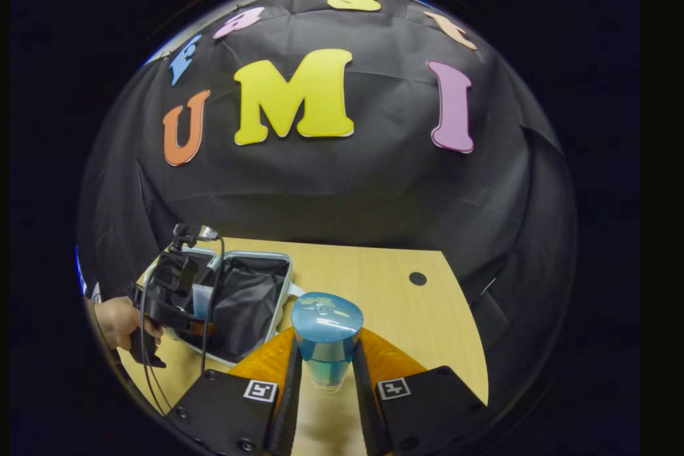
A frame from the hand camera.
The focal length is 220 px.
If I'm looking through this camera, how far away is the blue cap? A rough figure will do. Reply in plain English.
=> Estimated at 11 cm.
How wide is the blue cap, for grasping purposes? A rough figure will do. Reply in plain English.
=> Approximately 3 cm.
